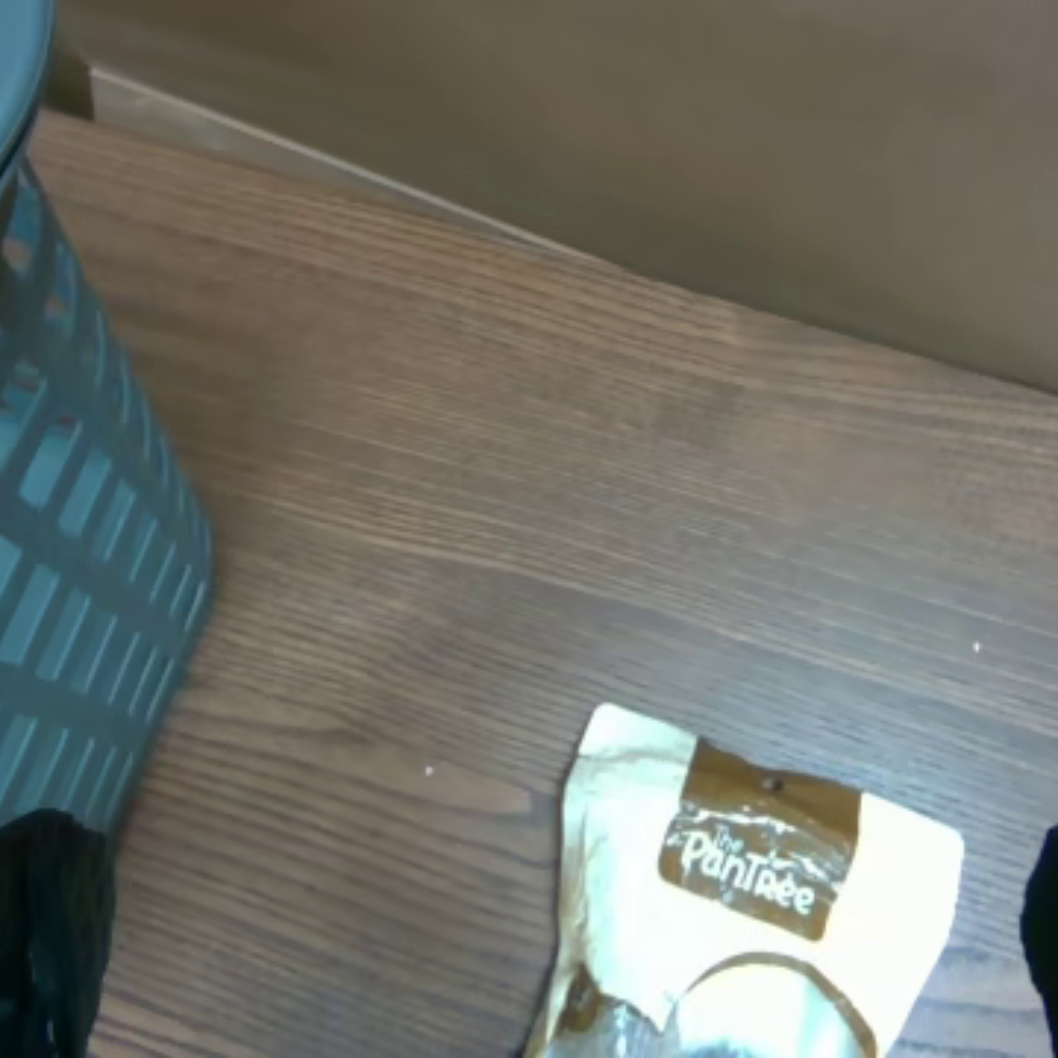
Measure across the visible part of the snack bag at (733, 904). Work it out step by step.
True size ≈ 14.8 cm
Opposite edges: (564, 880), (947, 935)
Size in pixels = √((947 - 564)² + (935 - 880)²) = 387 px
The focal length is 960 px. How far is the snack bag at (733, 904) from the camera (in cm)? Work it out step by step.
Distance from the camera = focal length × true size / size in pixels = 960 × 14.8 / 387 = 36.7 cm
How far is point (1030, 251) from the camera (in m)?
0.396
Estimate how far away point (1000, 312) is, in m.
0.434
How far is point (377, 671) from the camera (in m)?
0.405
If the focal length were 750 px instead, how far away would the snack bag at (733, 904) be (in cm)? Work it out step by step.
Distance from the camera = focal length × true size / size in pixels = 750 × 14.8 / 387 = 28.7 cm
